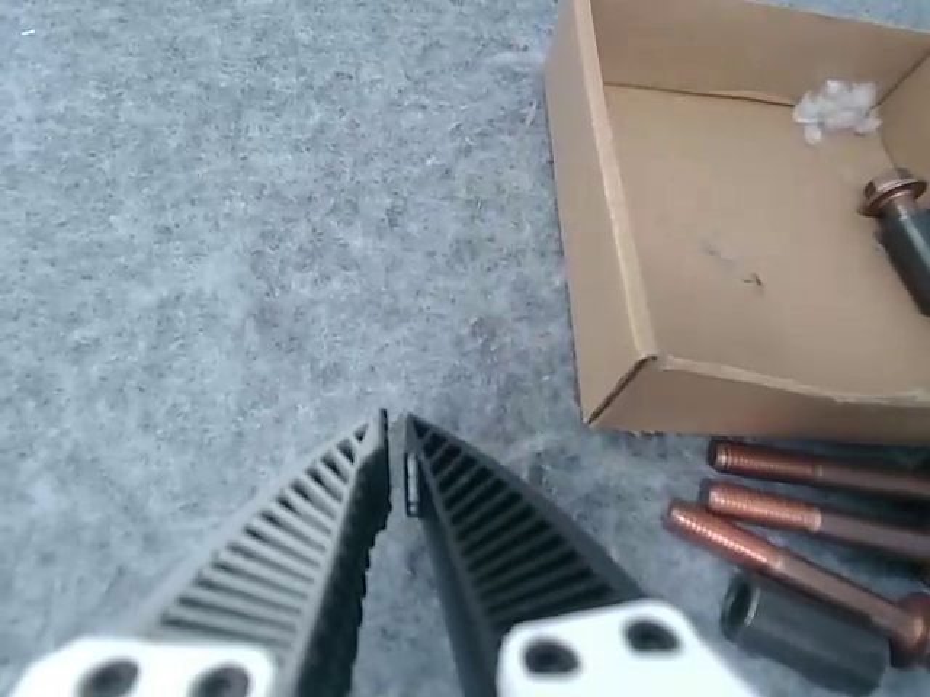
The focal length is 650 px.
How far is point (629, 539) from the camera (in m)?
0.180
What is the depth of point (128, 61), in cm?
24.5
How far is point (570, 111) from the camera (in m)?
0.218
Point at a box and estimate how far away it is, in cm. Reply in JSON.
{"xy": [698, 278], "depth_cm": 22.4}
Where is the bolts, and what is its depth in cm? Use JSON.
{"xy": [814, 471], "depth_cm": 18.9}
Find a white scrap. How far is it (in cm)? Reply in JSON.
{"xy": [836, 106], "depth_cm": 26.3}
